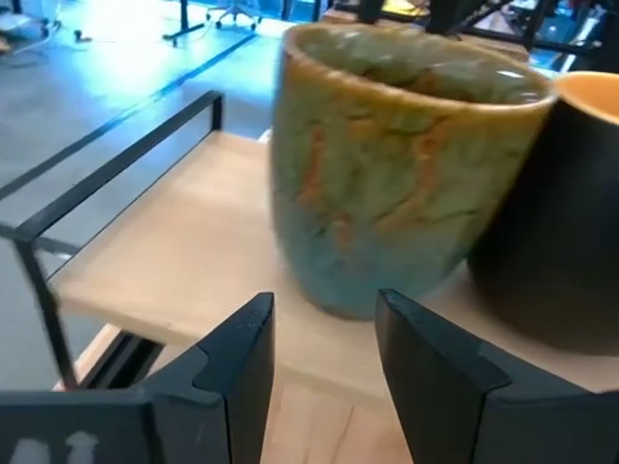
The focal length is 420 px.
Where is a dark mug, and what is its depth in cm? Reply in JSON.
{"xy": [580, 259], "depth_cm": 15.4}
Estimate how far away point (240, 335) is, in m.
0.078
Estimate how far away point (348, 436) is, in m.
0.299
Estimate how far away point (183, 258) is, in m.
0.210
